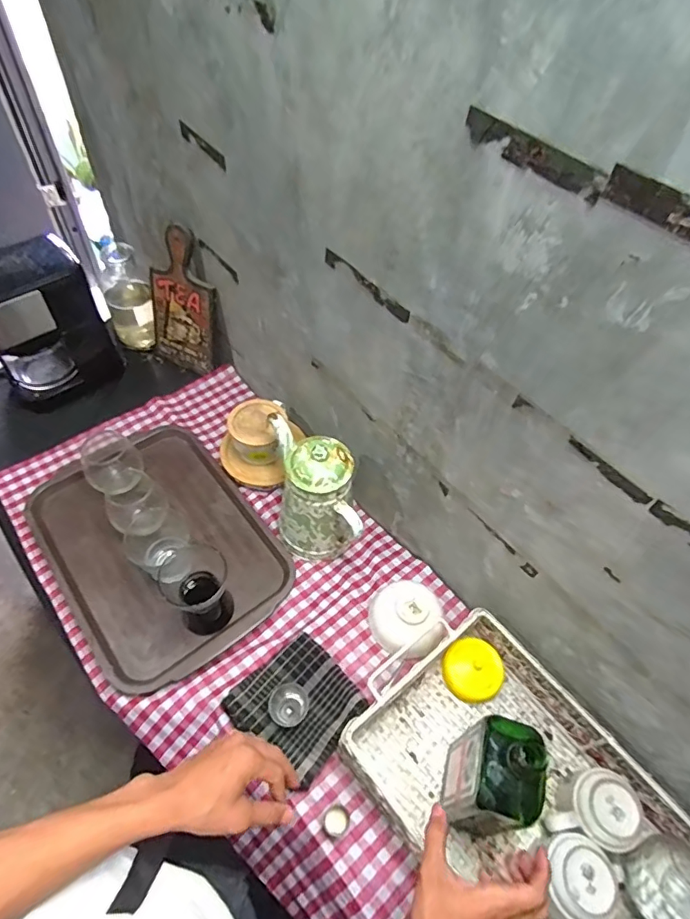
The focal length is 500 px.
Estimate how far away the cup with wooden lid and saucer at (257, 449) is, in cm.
87.8
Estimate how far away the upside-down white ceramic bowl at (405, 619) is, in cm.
71.5
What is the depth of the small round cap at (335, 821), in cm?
59.1
